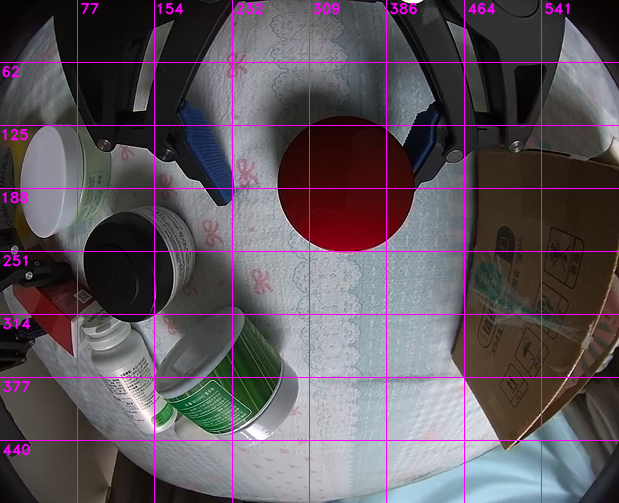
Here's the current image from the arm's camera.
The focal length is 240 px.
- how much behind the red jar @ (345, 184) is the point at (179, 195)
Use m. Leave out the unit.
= 0.034
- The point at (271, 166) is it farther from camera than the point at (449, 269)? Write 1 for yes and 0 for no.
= 0
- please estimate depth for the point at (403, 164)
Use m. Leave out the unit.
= 0.076
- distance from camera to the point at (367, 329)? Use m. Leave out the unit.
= 0.149
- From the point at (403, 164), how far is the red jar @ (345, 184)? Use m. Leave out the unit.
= 0.024
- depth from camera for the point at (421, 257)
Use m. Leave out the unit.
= 0.132
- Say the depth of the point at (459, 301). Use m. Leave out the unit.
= 0.146
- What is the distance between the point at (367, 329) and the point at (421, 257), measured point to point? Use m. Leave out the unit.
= 0.057
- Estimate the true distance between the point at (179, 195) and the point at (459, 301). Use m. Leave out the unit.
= 0.193
